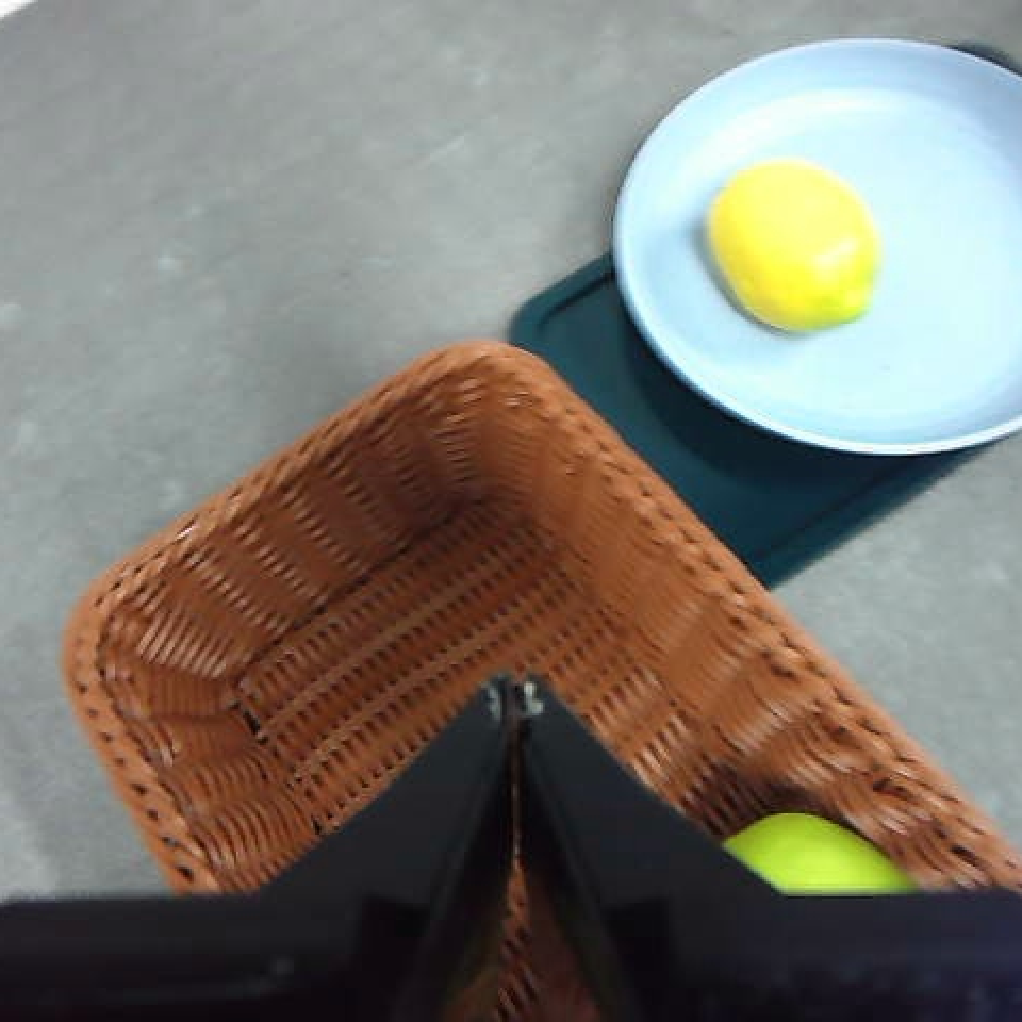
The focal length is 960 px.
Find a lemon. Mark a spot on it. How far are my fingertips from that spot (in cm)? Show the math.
Where the fingertips would meet: at (514, 707), depth ~ 13.3 cm
Lemon: at (795, 245), depth ~ 37.7 cm
Forward = object depth - fingertip depth = 37.7 - 13.3 = 24.4 cm
Right of the fingertips ~ 10.9 cm
Down from the fingertips ~ -13.1 cm
Distance = sqrt(forward**2 + right**2 + down**2) = sqrt(24.4**2 + 10.9**2 + (-13.1)**2) = 29.8 cm
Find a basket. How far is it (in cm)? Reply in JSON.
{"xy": [352, 618], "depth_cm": 38.0}
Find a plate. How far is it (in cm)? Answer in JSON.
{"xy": [1010, 277], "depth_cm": 40.9}
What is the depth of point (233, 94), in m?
0.530
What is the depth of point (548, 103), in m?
0.496
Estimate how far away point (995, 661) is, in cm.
35.1
